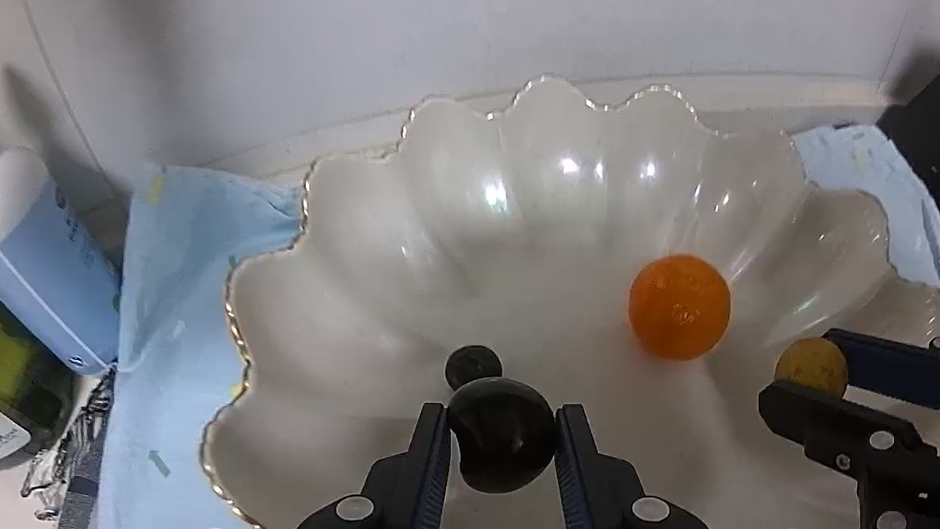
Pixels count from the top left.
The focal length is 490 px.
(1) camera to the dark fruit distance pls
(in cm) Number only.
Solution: 10.9
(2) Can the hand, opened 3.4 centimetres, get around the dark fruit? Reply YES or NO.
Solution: YES
